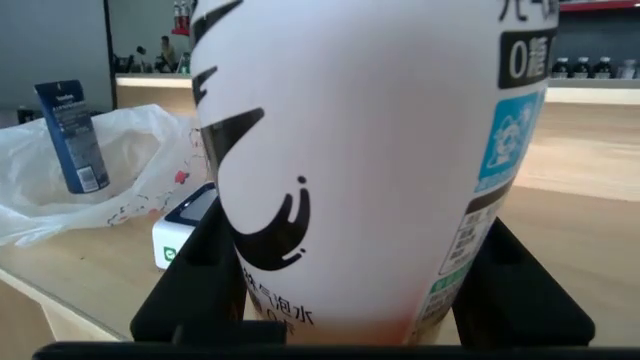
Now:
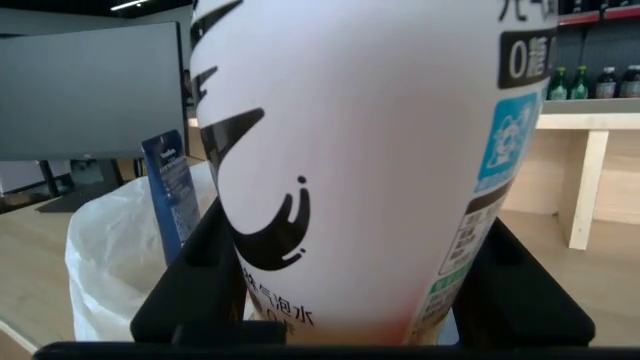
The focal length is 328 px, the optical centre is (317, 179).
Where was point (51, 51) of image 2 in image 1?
out of view
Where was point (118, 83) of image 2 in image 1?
[51, 42]
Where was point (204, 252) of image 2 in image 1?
on the gripper
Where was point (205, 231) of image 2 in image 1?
on the gripper
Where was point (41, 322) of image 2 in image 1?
out of view
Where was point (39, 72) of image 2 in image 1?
out of view
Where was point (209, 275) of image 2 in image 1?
on the gripper
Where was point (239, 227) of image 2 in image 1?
on the gripper
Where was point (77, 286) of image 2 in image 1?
out of view
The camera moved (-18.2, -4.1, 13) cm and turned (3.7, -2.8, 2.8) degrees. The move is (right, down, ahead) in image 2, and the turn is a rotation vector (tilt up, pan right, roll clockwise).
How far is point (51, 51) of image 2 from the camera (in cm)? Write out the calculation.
In image 1: out of view, so can't triangulate
Depth ≈ 69.2 cm
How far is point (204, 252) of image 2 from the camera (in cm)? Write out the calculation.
In image 1: it moves with the camera, so can't triangulate
Depth ≈ 8.8 cm
